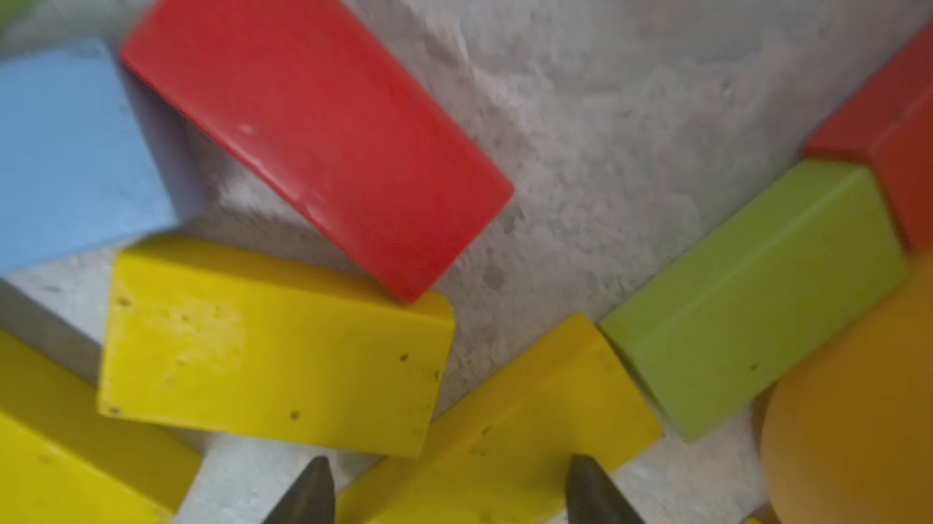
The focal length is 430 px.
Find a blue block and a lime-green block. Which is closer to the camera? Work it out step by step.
Blue block: at (22, 162), depth ~ 6.6 cm
Lime-green block: at (803, 261), depth ~ 9.0 cm
Compare the depths: 6.6 < 9.0
Closer to the camera: blue block
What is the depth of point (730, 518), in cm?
12.7
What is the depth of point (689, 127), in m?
0.096
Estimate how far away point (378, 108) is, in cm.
7.1
